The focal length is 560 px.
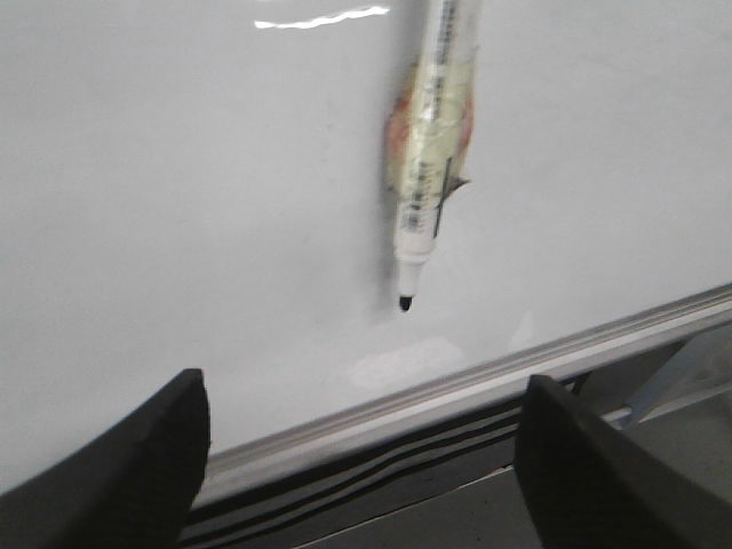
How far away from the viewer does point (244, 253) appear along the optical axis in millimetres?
199

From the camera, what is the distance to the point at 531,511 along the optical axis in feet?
0.351

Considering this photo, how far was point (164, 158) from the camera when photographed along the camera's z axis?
18.1 cm

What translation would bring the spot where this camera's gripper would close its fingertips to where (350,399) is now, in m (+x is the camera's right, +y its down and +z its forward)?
(-0.006, 0.030, 0.123)

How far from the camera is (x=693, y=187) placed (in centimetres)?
24.3

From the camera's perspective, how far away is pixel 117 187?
18.0cm

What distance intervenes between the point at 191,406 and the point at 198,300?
0.106m

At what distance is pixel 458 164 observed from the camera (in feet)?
0.632

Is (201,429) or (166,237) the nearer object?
(201,429)

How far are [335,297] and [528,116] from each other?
0.099 m

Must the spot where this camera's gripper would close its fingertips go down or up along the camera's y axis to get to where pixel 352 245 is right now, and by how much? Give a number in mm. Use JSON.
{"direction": "up", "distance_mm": 35}

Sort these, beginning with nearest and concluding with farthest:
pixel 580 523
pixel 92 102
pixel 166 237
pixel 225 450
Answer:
pixel 580 523 → pixel 92 102 → pixel 166 237 → pixel 225 450

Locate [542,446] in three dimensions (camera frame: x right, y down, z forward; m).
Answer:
(0.032, 0.035, 0.102)

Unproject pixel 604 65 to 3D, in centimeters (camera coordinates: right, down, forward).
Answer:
(8.8, -6.9, 21.0)

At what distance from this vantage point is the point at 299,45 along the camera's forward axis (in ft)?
0.587

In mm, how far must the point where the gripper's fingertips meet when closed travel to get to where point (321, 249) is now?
98

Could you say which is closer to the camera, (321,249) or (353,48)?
(353,48)

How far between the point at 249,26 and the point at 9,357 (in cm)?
13.5

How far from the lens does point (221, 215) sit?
0.631 feet

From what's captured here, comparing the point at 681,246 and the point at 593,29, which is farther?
the point at 681,246

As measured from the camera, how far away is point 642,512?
7.1cm

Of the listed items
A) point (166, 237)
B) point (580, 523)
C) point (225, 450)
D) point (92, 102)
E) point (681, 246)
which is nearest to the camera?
point (580, 523)

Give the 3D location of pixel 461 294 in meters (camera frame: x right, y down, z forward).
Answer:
(0.039, 0.018, 0.232)

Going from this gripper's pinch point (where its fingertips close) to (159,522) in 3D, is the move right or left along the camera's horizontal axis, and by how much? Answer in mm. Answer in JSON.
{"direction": "left", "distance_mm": 32}

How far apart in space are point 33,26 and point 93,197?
0.166ft

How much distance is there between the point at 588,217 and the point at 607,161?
0.024m

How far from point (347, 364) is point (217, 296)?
0.061m
